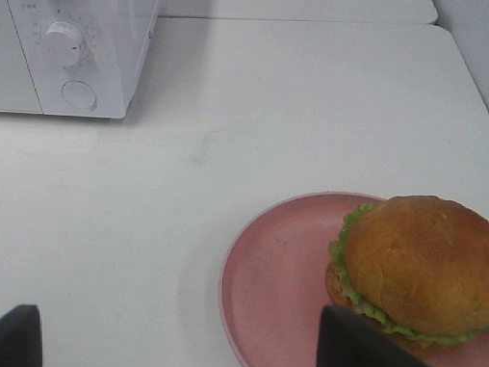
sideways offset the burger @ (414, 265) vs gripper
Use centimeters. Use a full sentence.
Taken left-right from the claw, the burger @ (414, 265) is located 15.2 centimeters to the right.
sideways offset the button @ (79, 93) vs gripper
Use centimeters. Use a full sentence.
Taken left-right from the claw, the button @ (79, 93) is located 9.8 centimeters to the left.
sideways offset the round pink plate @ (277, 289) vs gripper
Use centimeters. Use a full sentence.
Taken left-right from the claw, the round pink plate @ (277, 289) is located 8.4 centimeters to the right.
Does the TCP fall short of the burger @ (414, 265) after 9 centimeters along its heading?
Yep
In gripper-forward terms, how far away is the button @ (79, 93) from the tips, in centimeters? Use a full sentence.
Depth-wise, along the approach, the button @ (79, 93) lies in front of the fingers by 41.7 centimeters.
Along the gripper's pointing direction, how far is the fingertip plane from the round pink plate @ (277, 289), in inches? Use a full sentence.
Along the gripper's pointing direction, the round pink plate @ (277, 289) lies ahead of the fingertips by 9.6 inches.
